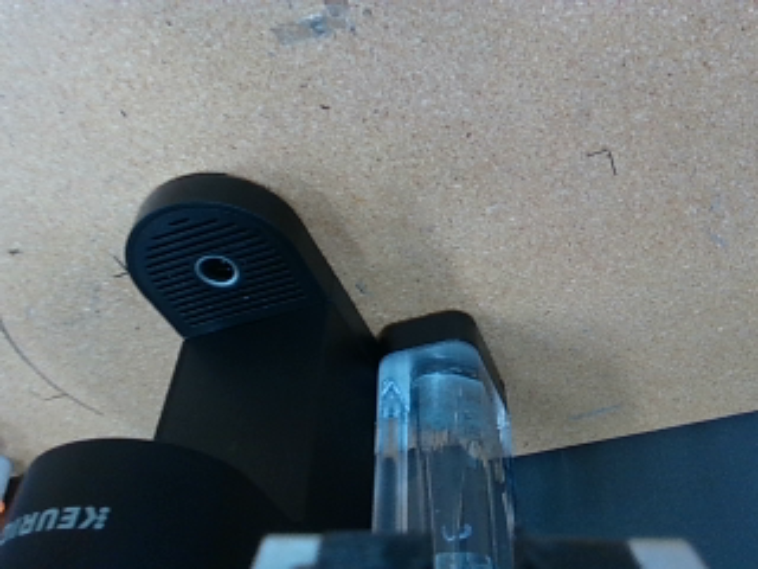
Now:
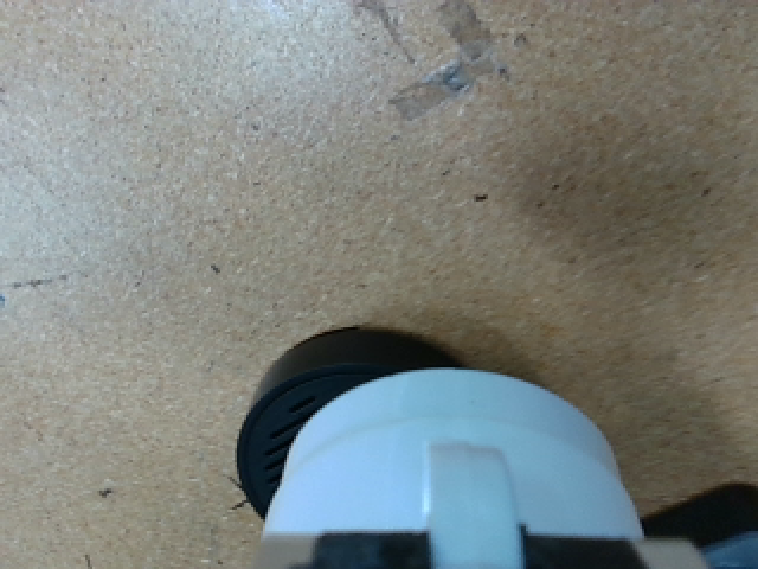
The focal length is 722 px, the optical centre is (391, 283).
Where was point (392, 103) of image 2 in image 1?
[272, 30]
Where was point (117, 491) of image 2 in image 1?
[23, 252]
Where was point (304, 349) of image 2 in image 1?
[185, 183]
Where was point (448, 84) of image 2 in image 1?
[314, 28]
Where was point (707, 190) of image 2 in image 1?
[469, 134]
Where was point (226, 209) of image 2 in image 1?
[138, 74]
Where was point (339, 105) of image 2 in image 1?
[234, 23]
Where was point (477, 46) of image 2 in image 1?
[337, 8]
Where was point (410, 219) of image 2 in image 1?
[274, 110]
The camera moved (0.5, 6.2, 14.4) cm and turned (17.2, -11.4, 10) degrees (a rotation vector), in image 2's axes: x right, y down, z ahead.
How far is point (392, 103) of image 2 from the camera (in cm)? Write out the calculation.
Same point in image 1: (272, 30)
Lens distortion: small
Corrected for the turn = (272, 30) rotated by (-17.2, 11.4, -10) degrees = (399, 268)
Disparity in y = 268 − 103 = 165 px
Pixels from centre = 268 − 283 = -15 px
Depth = (focal length × move down − pixels from centre × move ahead) ÷ disparity = (722 × 6.2 − (-15) × 14.4) ÷ 165 = (4476.4 − (-216)) ÷ 165 = 4692.4 ÷ 165 = 28.4 cm
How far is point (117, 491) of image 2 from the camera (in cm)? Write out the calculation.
Same point in image 1: (23, 252)
Lens distortion: small
Corrected for the turn = (23, 252) rotated by (-17.2, 11.4, -10) degrees = (197, 518)
Disparity in x = 197 − 117 = 80 px
Pixels from centre = 197 − 391 = -194 px
Depth = (focal length × move right − pixels from centre × move ahead) ÷ disparity = (722 × 0.5 − (-194) × 14.4) ÷ 80 = (361 − (-2793.6)) ÷ 80 = 3154.6 ÷ 80 = 39.4 cm
